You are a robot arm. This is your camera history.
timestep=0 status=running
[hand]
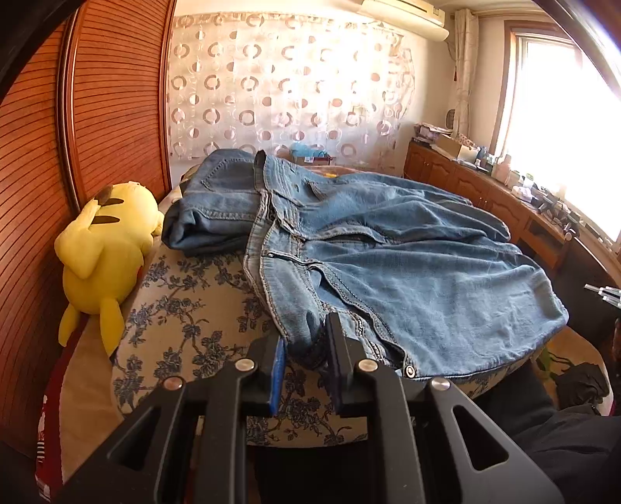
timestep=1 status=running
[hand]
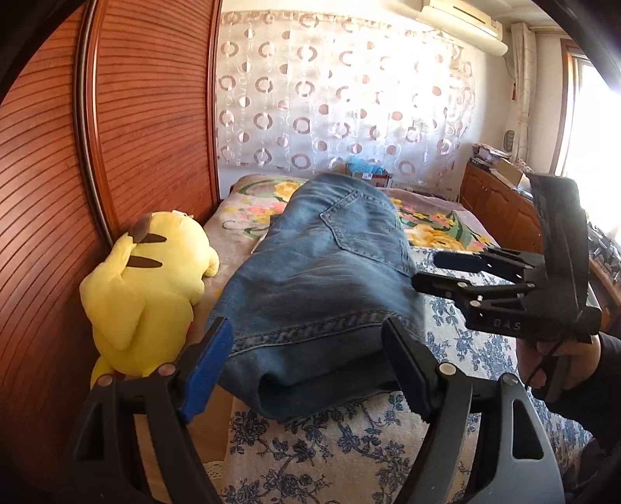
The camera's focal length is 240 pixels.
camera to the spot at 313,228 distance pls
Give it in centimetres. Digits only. 24.5
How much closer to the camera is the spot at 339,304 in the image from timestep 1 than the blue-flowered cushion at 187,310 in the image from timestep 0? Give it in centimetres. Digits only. 6.0
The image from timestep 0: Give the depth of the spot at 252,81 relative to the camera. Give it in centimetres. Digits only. 155.1
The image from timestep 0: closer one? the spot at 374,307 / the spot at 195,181 spot at 374,307
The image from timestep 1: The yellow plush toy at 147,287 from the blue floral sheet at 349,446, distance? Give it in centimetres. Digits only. 42.7
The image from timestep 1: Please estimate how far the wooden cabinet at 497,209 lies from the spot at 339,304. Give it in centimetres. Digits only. 202.2
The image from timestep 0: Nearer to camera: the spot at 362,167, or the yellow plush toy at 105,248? yellow plush toy at 105,248
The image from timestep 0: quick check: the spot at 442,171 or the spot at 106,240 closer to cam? spot at 106,240
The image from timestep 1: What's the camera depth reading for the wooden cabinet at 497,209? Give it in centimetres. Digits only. 145.0
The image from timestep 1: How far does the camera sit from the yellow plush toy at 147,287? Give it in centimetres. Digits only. 38.4
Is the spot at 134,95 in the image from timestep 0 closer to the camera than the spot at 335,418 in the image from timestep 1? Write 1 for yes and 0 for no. 0
